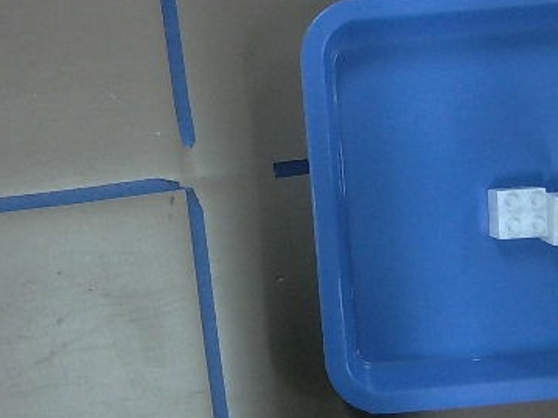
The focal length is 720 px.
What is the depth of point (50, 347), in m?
0.491
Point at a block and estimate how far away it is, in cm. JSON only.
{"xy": [518, 210], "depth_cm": 46.8}
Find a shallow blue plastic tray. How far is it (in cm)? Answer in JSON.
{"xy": [453, 94], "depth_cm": 48.3}
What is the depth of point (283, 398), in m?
0.494
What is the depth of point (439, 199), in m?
0.487
